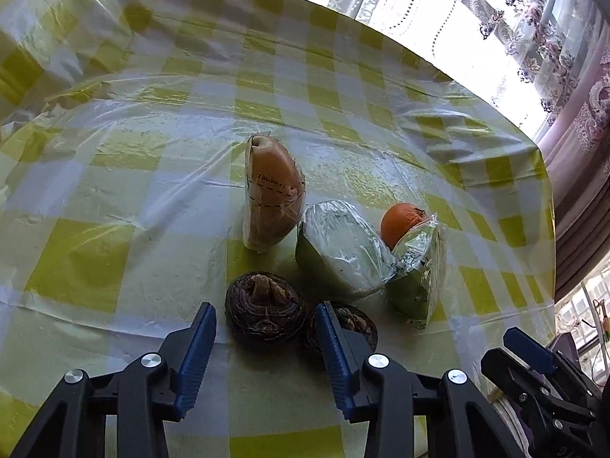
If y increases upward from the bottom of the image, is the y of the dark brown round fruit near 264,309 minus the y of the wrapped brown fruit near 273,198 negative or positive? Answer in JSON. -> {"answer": "negative"}
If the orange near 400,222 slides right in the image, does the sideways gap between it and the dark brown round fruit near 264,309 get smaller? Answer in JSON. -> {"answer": "no"}
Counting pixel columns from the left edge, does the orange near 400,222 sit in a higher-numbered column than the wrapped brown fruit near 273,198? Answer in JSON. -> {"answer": "yes"}
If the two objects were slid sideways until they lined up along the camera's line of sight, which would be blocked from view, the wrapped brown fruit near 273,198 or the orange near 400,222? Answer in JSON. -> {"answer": "the orange"}
